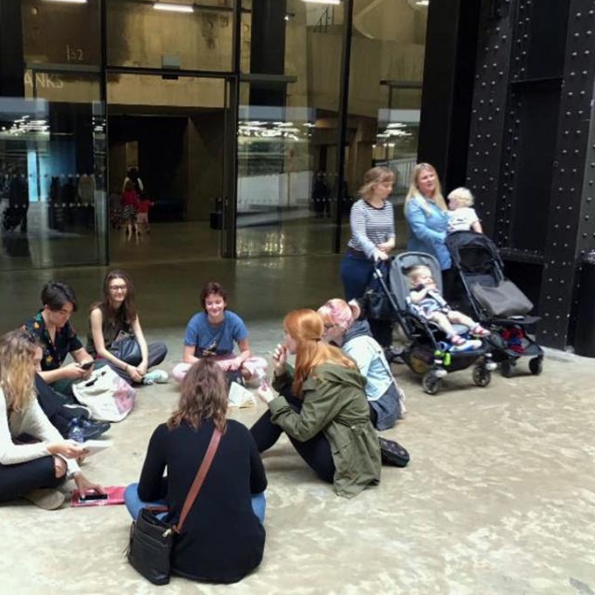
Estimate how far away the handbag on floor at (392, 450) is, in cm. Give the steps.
Edge pixels: (380, 453), (409, 453)
Actual size ≈ 17.1 cm
Apparent size = 409 - 380 = 29 px
Focal length ≈ 690 px
Depth = focal length · actual size / apparent size = 690 · 17.1 / 29 = 406.9 cm
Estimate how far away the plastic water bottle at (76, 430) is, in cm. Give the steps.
Edge pixels: (75, 417), (80, 443)
Actual size ≈ 15.8 cm
Apparent size = √((80 - 75)² + (443 - 417)²) = 26 px
Depth = focal length · actual size / apparent size = 690 · 15.8 / 26 = 419.3 cm
